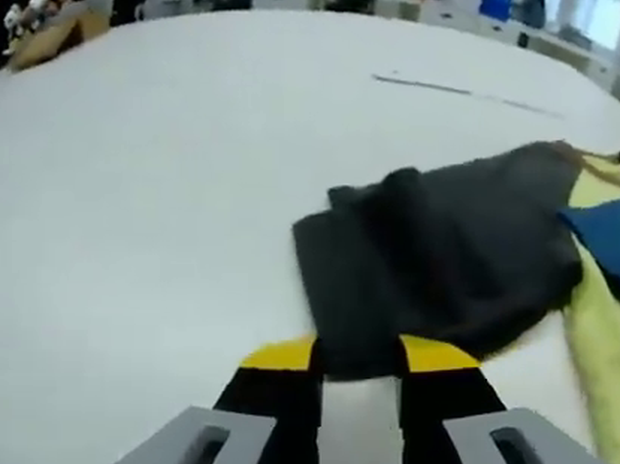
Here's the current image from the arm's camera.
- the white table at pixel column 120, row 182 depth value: 8.1 inches
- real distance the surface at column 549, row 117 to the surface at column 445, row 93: 6.3 inches
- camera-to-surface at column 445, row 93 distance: 13.2 inches
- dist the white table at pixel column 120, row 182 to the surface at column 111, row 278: 3.5 inches
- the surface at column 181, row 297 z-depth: 5.7 inches
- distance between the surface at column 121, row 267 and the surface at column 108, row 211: 2.2 inches
